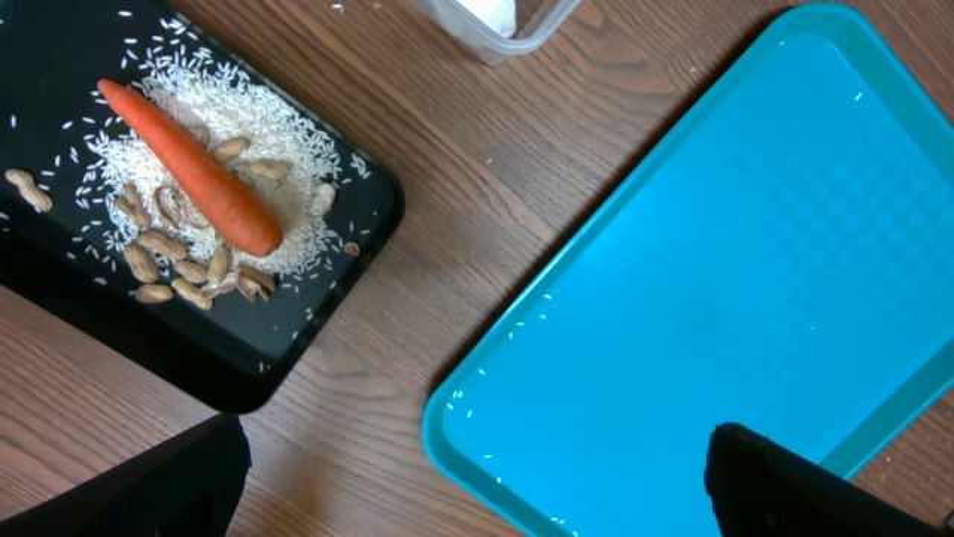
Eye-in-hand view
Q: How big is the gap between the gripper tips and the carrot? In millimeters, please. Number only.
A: 262
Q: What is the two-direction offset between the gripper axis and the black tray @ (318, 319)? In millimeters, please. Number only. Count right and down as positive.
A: (-109, 102)
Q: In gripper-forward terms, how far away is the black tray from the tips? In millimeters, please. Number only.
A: 208
